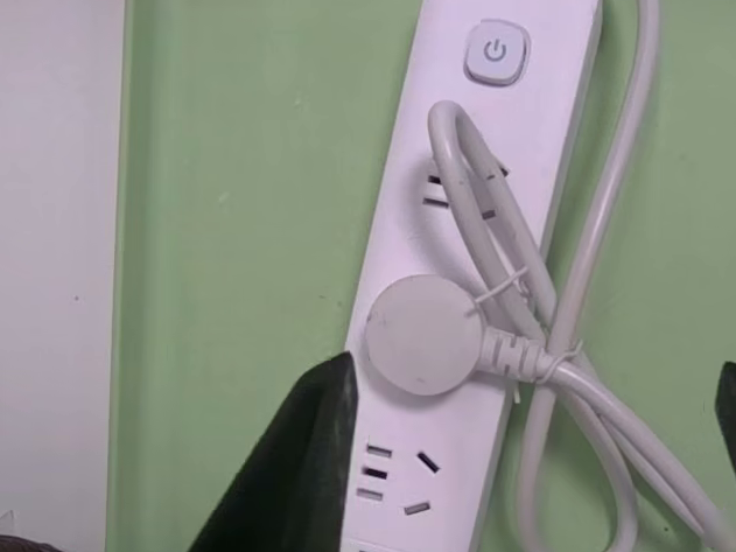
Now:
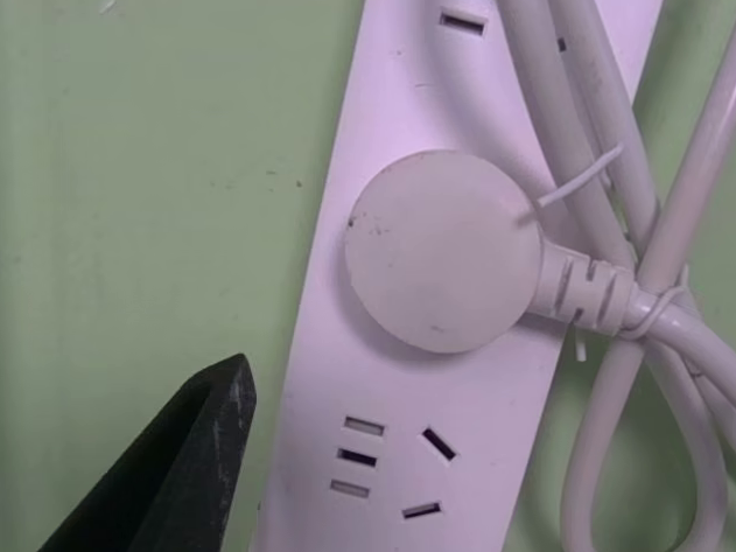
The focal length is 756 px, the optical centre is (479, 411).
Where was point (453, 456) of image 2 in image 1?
[437, 470]
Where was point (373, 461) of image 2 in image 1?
[385, 475]
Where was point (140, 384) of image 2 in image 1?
[229, 441]
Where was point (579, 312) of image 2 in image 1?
[507, 367]
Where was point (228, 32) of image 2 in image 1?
[295, 213]
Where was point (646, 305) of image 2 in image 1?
[548, 361]
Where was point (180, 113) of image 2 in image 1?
[263, 264]
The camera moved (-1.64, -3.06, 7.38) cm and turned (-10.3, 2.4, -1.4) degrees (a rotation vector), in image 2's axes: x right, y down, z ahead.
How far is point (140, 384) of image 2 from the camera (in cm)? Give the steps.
Same point in image 1: (229, 441)
Lens distortion: small
Without the rotation = (229, 441) rotated by (10.3, -2.4, 1.4) degrees = (192, 297)
Parallax in y = 297 − 384 = -87 px
Pixels from centre = 297 − 411 = -114 px
Depth = (focal length × move down − pixels from centre × move ahead) ÷ parallax = (756 × (-3.06) − (-114) × 7.38) ÷ (-87) = (-2313.36 − (-841.32)) ÷ (-87) = -1472.04 ÷ (-87) = 16.9 cm
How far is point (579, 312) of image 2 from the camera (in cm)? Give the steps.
Same point in image 1: (507, 367)
Lens distortion: small
Without the rotation = (507, 367) rotated by (10.3, -2.4, 1.4) degrees = (478, 228)
Parallax in x = 478 − 579 = -101 px
Pixels from centre = 478 − 479 = -1 px
Depth = (focal length × move right − pixels from centre × move ahead) ÷ parallax = (756 × (-1.64) − (-1) × 7.38) ÷ (-101) = (-1239.84 − (-7.38)) ÷ (-101) = -1232.46 ÷ (-101) = 12.2 cm
